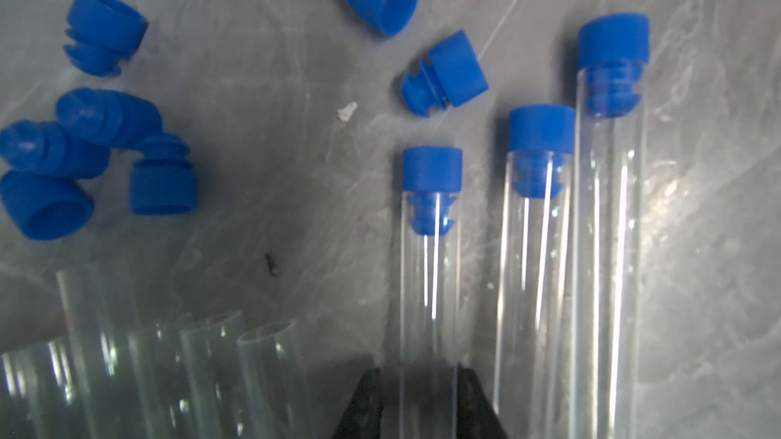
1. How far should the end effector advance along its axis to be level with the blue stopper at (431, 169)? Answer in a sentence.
The approach depth from the fingertips to the blue stopper at (431, 169) is about 0.017 m.
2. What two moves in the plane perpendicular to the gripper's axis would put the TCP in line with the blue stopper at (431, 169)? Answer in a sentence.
The in-plane displacement from the gripper axis to the blue stopper at (431, 169) amounts to 0.001 m right and 0.053 m up.
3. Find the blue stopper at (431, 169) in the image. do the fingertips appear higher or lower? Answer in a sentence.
In the image, the fingertips appear lower than the blue stopper at (431, 169).
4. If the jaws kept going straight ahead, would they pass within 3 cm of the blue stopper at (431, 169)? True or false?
false
